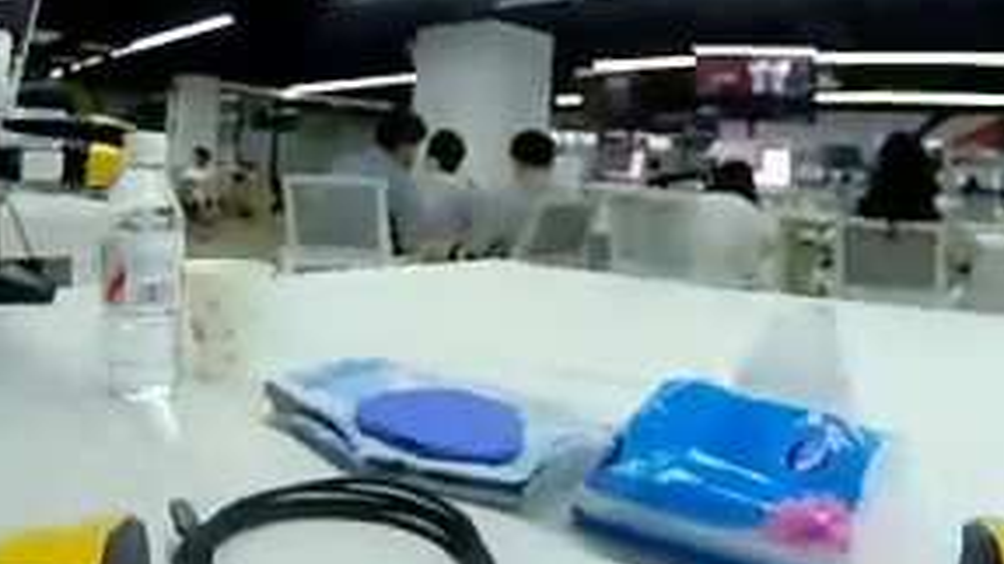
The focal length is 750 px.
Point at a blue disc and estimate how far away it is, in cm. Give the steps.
Location: (453, 425)
Edge pixels: (355, 415), (522, 432)
Apparent size = √((522 − 355)² + (432 − 415)²) = 168 px
True size ≈ 10.0 cm
Depth = focal length × true size ÷ apparent size = 750 × 10.0 ÷ 168 = 44.6 cm
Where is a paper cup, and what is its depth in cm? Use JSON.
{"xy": [229, 292], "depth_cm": 50.6}
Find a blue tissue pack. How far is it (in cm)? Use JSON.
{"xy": [732, 485], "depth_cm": 30.1}
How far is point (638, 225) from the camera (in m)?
2.990
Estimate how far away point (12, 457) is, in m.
0.315
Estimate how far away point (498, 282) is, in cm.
121.2
